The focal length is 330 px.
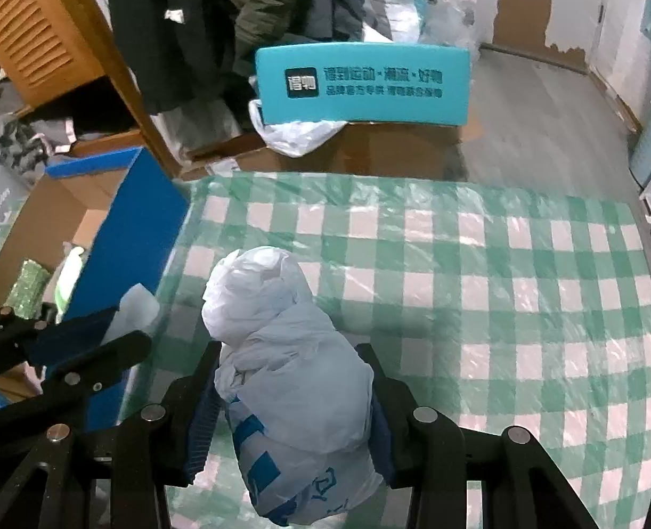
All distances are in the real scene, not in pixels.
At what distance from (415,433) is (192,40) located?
658 millimetres

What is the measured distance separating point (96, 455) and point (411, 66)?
54.6 centimetres

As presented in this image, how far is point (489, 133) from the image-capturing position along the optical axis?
0.906m

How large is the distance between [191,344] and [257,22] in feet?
1.509

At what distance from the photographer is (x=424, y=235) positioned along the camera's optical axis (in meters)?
0.336

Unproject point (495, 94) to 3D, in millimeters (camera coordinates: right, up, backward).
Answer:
(665, 641, -1010)

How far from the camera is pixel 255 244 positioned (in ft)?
1.148

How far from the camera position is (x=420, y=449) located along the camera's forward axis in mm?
66

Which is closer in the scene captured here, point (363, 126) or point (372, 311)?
point (372, 311)

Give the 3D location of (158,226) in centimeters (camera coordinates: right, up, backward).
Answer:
(-18.1, 4.2, -32.5)

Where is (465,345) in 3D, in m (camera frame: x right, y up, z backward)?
(0.135, -0.076, -0.288)

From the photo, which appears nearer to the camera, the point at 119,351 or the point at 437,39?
the point at 119,351

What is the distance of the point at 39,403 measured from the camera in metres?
0.080

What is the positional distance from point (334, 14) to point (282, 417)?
0.564 meters

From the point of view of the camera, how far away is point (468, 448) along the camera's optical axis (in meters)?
0.067

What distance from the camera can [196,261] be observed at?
1.105 feet

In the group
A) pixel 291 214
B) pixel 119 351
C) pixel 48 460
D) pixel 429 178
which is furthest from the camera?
pixel 429 178

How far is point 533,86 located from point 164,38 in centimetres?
135.4

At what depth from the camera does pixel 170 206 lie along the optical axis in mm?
344

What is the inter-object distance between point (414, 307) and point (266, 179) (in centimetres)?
22.0

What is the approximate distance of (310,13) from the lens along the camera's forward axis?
0.415 metres

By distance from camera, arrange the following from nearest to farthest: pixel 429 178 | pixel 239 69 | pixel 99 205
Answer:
pixel 99 205 → pixel 239 69 → pixel 429 178

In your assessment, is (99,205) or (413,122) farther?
(413,122)
